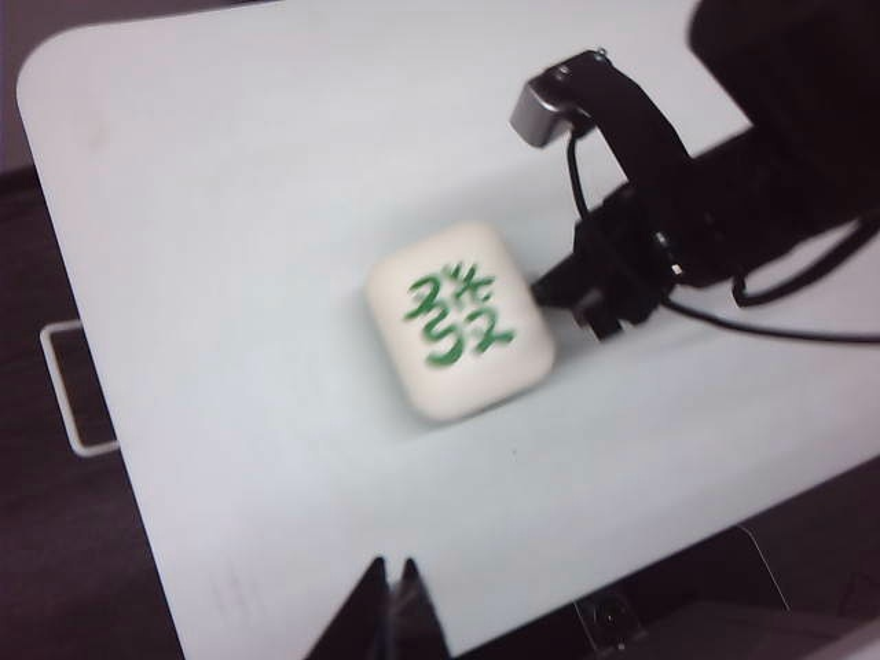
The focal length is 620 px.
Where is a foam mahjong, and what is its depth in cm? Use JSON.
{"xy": [457, 321], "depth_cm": 33.4}
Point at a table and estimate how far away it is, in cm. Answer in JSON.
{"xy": [248, 164], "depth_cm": 41.2}
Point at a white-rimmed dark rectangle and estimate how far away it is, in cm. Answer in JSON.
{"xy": [76, 385], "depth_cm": 39.3}
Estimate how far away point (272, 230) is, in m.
0.40
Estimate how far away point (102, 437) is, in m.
0.39
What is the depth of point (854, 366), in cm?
42.0
